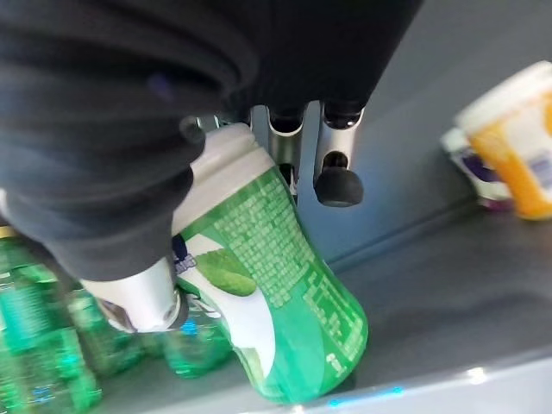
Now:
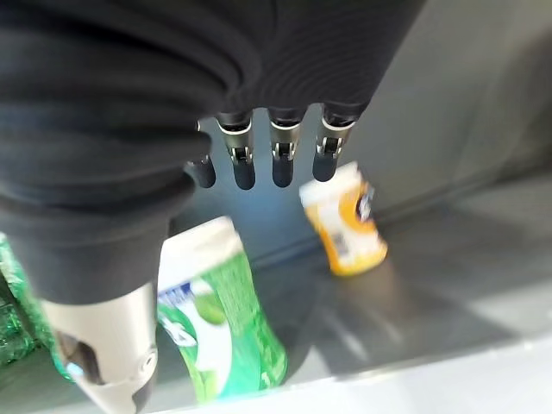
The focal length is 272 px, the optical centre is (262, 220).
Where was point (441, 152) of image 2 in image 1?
out of view
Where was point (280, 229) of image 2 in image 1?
[386, 207]
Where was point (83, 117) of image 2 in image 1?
on the gripper
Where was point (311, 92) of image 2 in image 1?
on the gripper
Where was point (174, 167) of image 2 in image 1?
on the gripper
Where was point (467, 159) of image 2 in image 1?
out of view
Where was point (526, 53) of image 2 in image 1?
out of view
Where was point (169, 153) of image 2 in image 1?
on the gripper
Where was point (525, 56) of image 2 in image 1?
out of view
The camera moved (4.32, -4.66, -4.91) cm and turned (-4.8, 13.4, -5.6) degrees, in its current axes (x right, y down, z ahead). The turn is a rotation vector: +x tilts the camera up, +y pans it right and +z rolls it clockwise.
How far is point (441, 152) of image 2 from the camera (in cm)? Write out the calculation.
Same point in image 1: out of view, so can't triangulate
Depth by eye ~ 32.8 cm
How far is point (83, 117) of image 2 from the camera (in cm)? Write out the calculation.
Same point in image 1: it moves with the camera, so can't triangulate
Depth by eye ~ 4.5 cm
